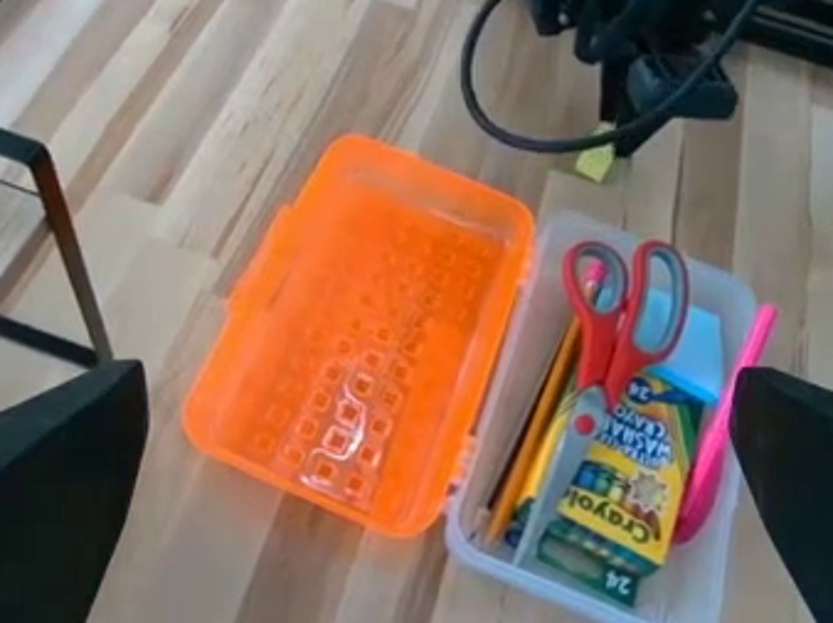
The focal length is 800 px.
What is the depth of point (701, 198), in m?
0.56
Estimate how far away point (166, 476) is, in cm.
40.4
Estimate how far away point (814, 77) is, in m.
0.65
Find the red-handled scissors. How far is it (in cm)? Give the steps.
Location: (629, 343)
Opposite edges: (580, 323), (683, 323)
Size in pixels = 683 − 580 = 103 px
True size ≈ 5.8 cm
Depth = focal length × true size / size in pixels = 800 × 5.8 / 103 = 45.0 cm
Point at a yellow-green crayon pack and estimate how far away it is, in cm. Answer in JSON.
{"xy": [612, 528], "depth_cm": 38.7}
